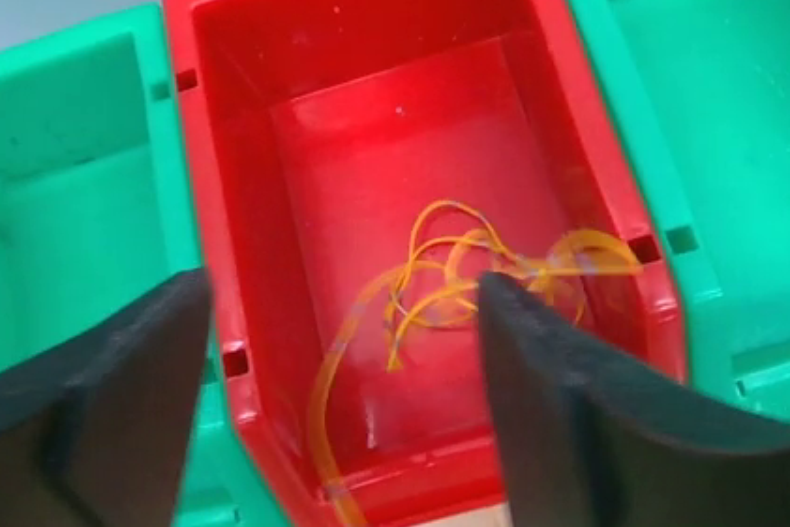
If the gripper kept going straight, would its path pass within 3cm of the red bin at [376, 72]? (yes/no) No
Toward which side of the frame must the green bin at [17, 192] be moved to get to the red bin at [376, 72]? Say left or right. Right
